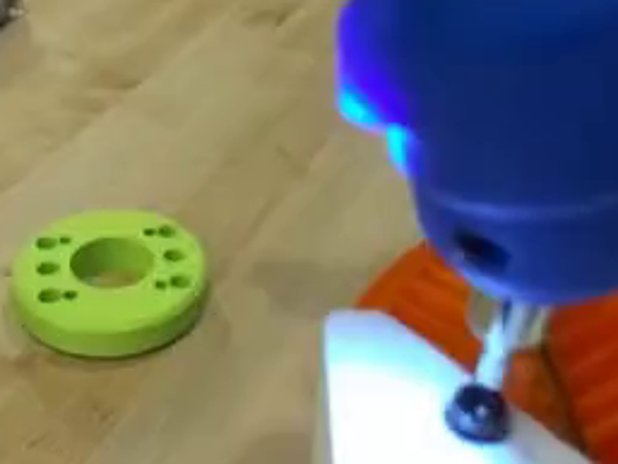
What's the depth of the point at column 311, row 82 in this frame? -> 60.4 cm.
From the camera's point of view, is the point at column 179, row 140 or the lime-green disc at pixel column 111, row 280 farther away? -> The point at column 179, row 140.
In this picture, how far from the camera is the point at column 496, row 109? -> 8.4 cm.
